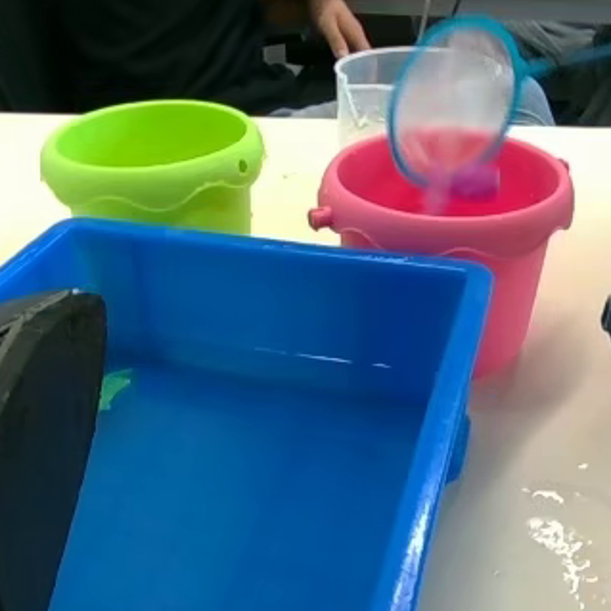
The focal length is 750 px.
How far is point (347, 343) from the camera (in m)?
0.321
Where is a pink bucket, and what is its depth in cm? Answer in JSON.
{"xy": [500, 230], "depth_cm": 30.3}
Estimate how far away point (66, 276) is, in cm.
33.8
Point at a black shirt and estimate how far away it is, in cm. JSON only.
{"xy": [203, 35], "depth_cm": 104.7}
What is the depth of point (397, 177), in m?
0.378
